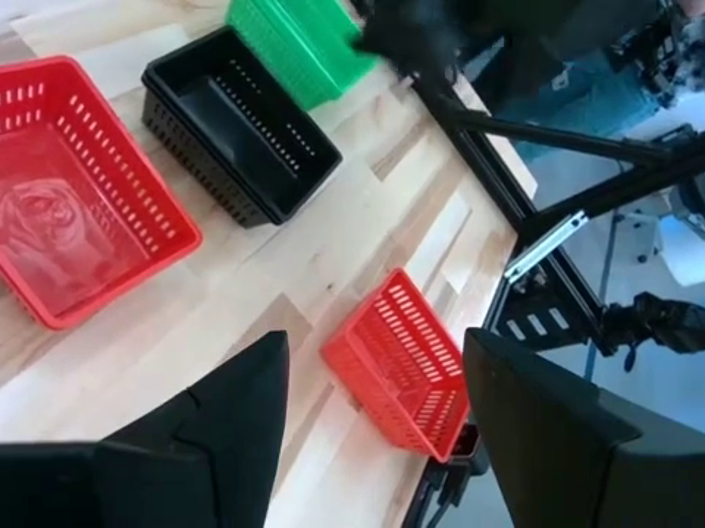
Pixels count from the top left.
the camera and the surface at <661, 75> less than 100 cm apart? No.
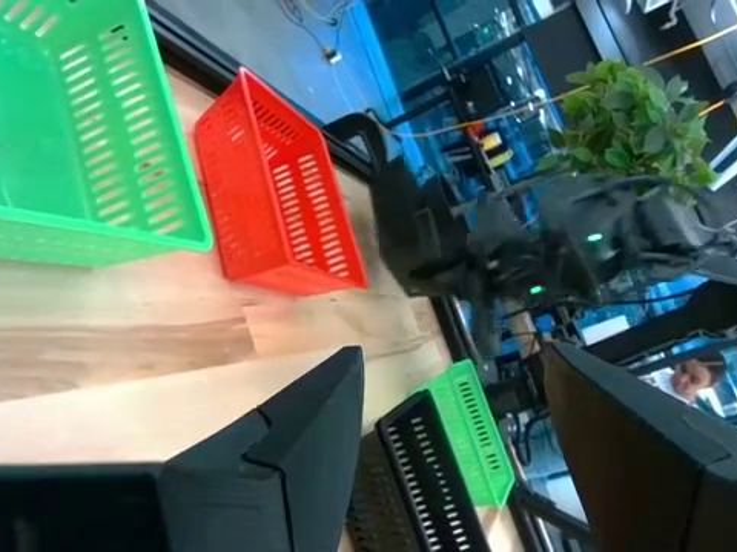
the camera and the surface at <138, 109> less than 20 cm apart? No.
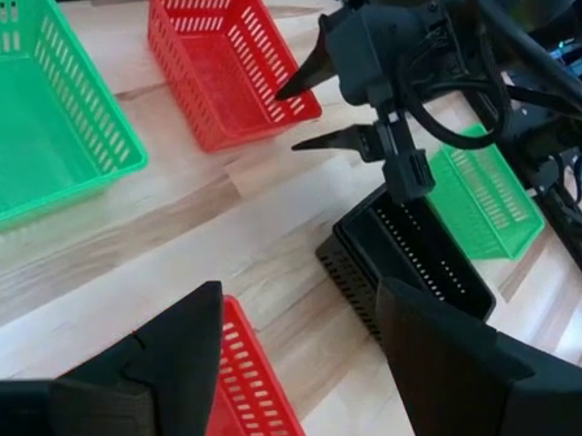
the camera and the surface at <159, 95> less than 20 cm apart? No.
